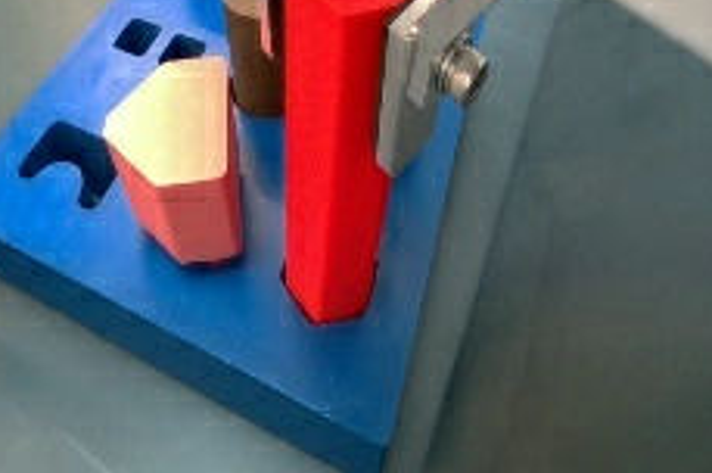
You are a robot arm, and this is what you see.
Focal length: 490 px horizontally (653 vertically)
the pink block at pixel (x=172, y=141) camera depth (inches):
7.3
